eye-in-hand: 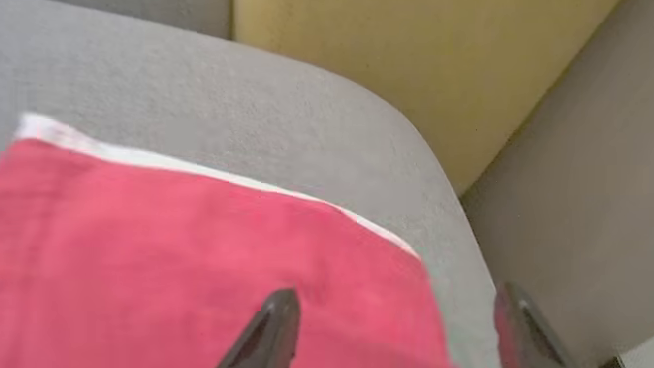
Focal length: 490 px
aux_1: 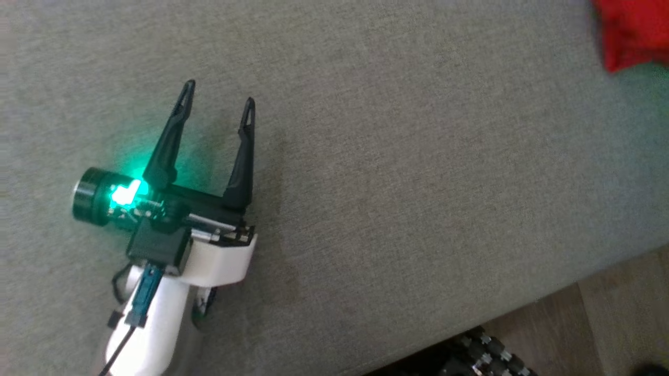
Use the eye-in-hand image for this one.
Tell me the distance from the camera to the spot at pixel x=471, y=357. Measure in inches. 9.3 inches
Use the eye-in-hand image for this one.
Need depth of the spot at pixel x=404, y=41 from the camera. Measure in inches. 16.7 inches
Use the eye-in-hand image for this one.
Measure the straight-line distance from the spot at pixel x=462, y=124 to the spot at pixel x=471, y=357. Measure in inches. 12.0 inches
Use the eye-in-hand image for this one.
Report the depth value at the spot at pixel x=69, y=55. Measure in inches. 11.0 inches
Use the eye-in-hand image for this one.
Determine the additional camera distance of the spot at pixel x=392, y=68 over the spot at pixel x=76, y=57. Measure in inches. 6.3 inches
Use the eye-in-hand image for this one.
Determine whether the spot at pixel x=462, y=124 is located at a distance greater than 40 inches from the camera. No
